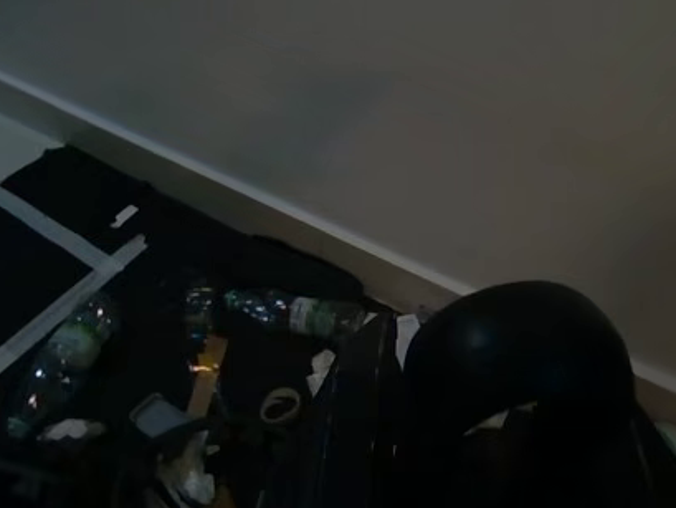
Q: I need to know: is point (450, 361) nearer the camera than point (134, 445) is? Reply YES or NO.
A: YES
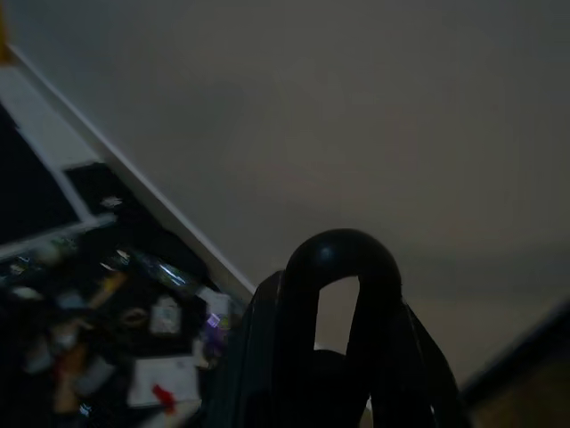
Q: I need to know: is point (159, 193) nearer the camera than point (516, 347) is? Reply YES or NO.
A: NO
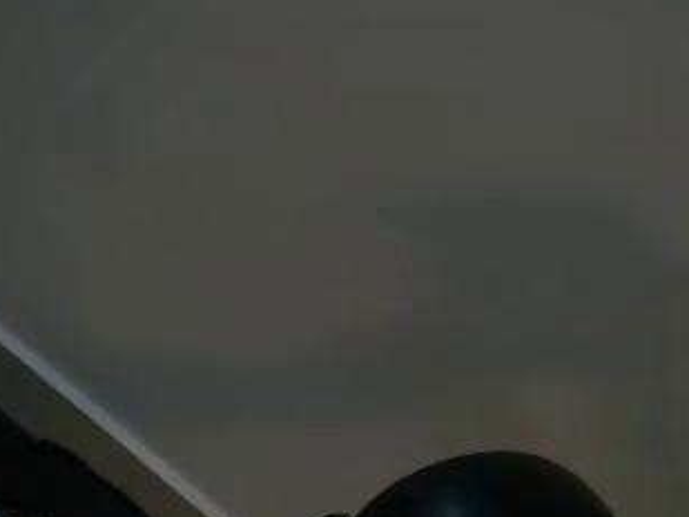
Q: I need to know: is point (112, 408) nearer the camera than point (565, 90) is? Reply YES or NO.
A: NO
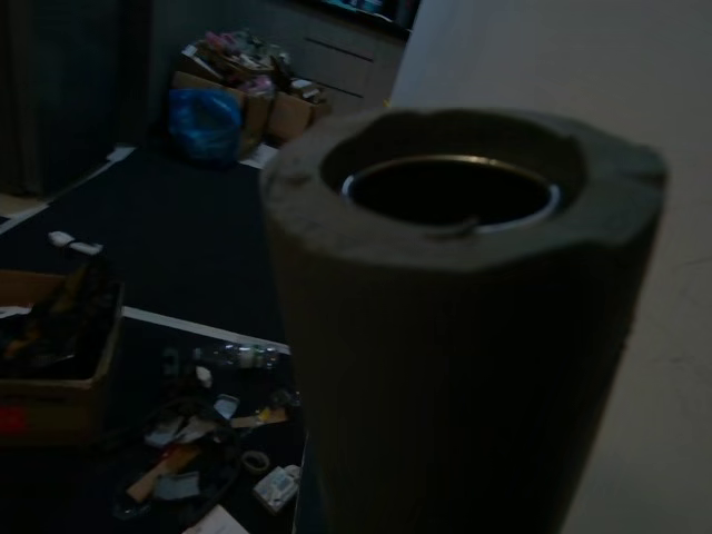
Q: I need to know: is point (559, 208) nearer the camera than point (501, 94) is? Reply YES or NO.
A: YES
